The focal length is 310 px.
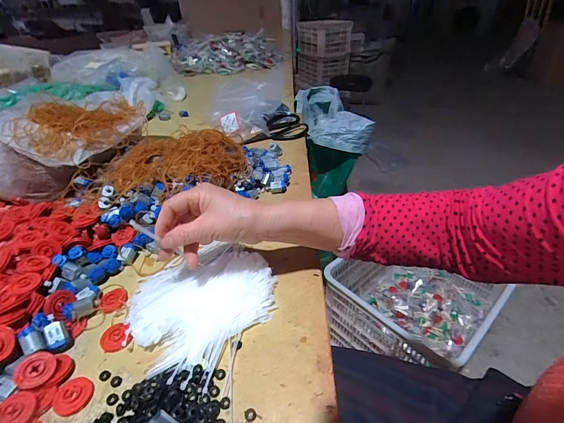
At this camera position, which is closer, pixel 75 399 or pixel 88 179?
pixel 75 399

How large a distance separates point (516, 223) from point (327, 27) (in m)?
2.493

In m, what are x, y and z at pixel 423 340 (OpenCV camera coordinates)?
(0.448, 0.407, 0.982)

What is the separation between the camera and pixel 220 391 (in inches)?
11.39

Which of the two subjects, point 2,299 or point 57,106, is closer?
point 2,299

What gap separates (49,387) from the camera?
0.293 meters

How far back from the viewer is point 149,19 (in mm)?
1764

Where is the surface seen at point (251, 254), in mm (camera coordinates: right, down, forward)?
(-40, 56, 402)

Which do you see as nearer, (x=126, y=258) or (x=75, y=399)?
(x=75, y=399)

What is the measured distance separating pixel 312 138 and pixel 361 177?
1184 mm

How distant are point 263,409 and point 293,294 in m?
0.127

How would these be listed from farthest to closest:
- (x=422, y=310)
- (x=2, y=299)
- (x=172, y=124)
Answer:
(x=422, y=310), (x=172, y=124), (x=2, y=299)

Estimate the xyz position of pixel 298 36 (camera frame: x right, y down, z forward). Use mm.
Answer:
(136, -1439, 2559)

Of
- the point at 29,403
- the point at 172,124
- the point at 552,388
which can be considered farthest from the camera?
the point at 172,124

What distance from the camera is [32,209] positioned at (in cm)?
49.8

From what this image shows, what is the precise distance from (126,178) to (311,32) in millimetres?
2338

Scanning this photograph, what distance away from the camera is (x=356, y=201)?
353 mm

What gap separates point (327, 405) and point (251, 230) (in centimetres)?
17.7

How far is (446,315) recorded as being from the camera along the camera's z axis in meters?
1.034

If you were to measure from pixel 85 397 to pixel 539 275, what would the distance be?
1.434ft

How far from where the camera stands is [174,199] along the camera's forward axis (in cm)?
33.9

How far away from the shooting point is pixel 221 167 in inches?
19.76

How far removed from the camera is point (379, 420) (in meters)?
0.424
